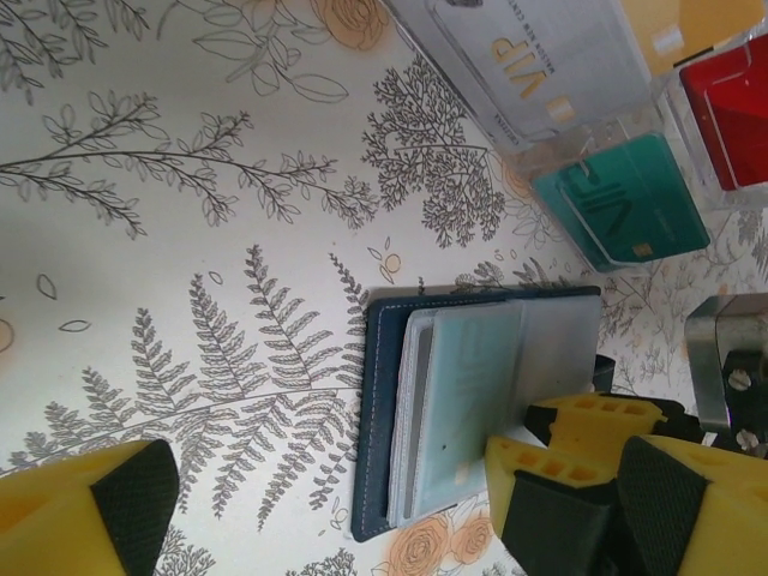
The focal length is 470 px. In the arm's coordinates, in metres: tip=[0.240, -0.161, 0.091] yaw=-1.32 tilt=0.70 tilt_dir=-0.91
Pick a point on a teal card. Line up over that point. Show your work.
Teal card: pixel (622, 203)
Where the gripper would land: (250, 358)
Error right in the image ≈ 0.166 m
Error up in the image ≈ 0.047 m
Image right, in the arm's axes = (cos(yaw), sin(yaw)) = (cos(-1.32), sin(-1.32)) = (0.248, -0.969)
Image up, in the arm's axes = (-sin(yaw), cos(yaw)) = (0.969, 0.248)
Move = error right · image right + error up · image up = 0.166 · (0.248, -0.969) + 0.047 · (0.969, 0.248) = (0.087, -0.149) m
New position = tip + move = (0.240, -0.161) + (0.087, -0.149) = (0.327, -0.310) m
Distance to move = √(0.087² + (-0.149)²) = 0.173 m
Lined up before the move (within 0.02 m)? 0.173 ≥ 0.02, so no
